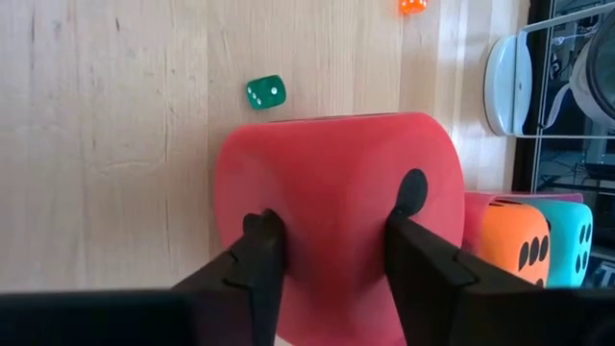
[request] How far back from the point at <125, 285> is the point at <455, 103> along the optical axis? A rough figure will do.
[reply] roughly 129 millimetres
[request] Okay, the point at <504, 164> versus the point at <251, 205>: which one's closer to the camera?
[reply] the point at <251, 205>
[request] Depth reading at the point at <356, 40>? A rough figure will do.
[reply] roughly 172 millimetres
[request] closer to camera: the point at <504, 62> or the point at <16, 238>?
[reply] the point at <16, 238>
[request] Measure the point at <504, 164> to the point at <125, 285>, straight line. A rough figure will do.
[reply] roughly 348 millimetres
